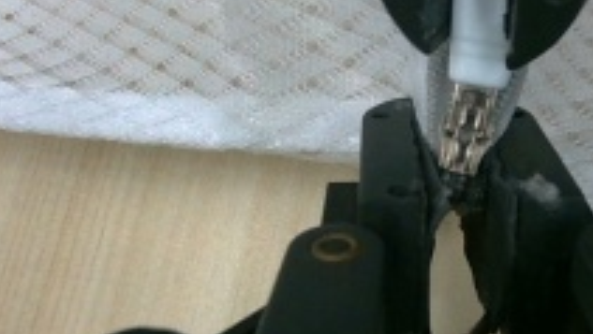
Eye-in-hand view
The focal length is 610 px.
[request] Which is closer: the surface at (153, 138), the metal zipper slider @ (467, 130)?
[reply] metal zipper slider @ (467, 130)
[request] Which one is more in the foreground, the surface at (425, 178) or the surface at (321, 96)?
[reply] surface at (425, 178)
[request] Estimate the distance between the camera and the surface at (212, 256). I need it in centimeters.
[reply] 13.8
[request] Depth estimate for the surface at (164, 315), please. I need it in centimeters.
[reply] 13.8
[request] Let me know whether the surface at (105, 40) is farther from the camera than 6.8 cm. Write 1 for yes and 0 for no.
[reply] 1
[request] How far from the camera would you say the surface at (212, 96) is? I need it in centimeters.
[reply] 14.1
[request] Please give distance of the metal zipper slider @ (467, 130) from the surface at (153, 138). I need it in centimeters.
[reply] 8.5
